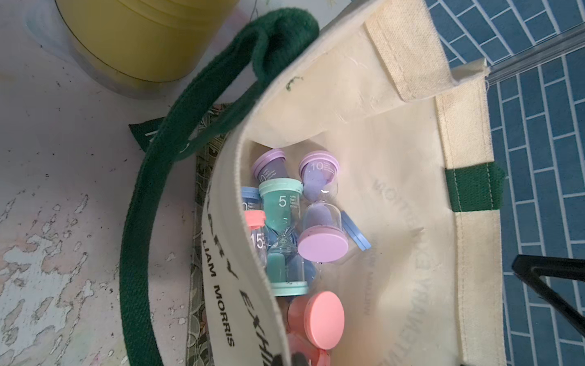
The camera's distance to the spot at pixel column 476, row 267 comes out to 22 cm.
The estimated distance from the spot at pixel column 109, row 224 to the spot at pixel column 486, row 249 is 32 cm.
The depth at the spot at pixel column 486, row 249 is 22 cm.
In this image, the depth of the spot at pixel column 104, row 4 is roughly 19 cm.
